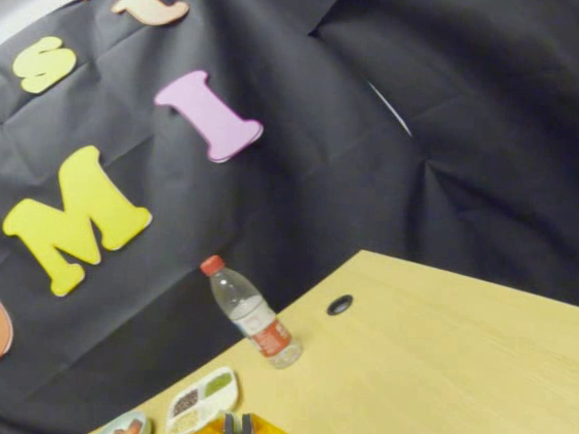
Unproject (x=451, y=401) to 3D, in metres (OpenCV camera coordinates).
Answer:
(0.172, 0.200, 0.255)

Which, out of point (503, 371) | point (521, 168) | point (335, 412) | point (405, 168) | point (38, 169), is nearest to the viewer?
point (503, 371)

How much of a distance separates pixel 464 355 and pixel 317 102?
812 mm

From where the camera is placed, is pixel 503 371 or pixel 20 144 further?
pixel 20 144

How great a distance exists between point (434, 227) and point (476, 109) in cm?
44.5

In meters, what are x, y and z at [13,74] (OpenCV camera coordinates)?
(-0.845, -0.598, 0.689)

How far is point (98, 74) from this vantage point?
2.549 feet

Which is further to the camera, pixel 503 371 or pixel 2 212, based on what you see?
pixel 2 212

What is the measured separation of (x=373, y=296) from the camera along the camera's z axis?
541 mm

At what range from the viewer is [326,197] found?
899 millimetres

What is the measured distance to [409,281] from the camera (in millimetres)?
517

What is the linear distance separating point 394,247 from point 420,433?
0.732 meters

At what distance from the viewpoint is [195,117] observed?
2.719ft

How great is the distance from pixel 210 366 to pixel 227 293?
285mm

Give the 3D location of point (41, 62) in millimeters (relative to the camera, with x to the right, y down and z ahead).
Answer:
(-744, -625, 720)

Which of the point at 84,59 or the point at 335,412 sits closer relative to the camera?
the point at 335,412

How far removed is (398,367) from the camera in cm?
34.8

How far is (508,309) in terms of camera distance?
1.066 ft

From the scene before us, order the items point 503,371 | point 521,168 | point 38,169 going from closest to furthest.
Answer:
1. point 503,371
2. point 521,168
3. point 38,169

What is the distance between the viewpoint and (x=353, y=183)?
0.914m

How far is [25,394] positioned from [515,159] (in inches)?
59.11

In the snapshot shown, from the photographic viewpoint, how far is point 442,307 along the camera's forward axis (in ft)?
1.340

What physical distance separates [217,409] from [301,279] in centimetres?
48.8
